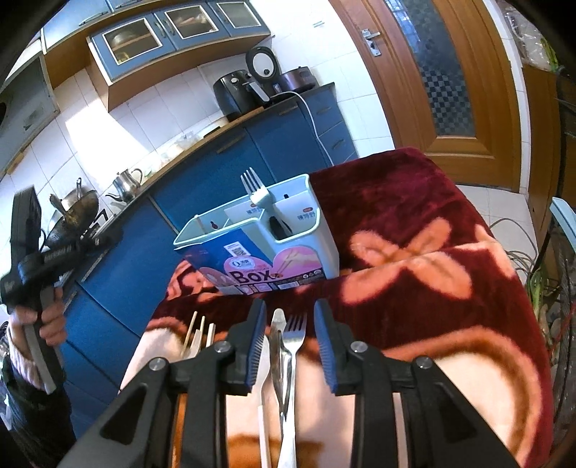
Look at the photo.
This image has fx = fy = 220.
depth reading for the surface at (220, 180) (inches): 30
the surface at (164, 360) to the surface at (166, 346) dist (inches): 11
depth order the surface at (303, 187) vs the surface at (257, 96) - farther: surface at (257, 96)
